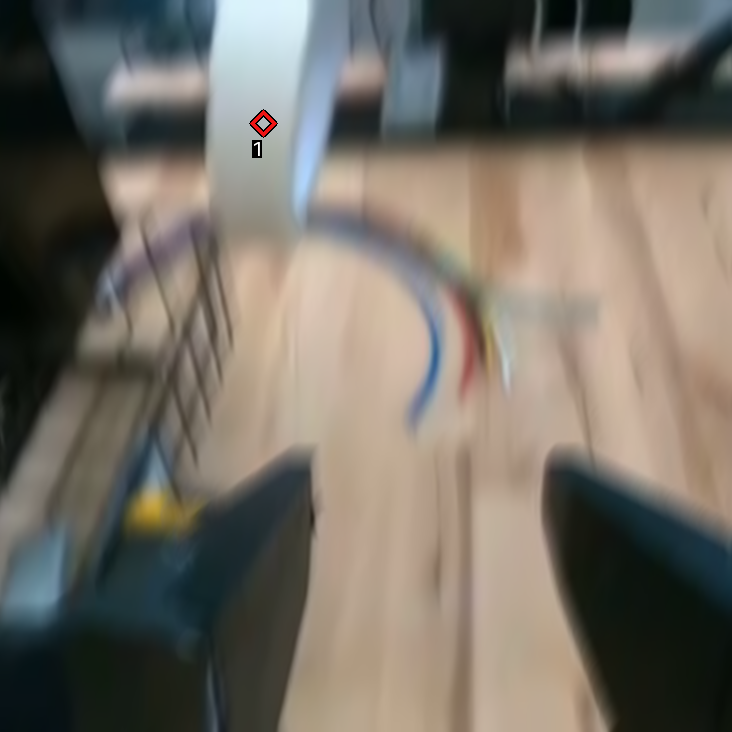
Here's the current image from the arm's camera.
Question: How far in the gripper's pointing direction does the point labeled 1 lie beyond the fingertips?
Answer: 5.6cm.

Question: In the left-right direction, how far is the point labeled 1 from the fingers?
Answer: Left 3.6cm.

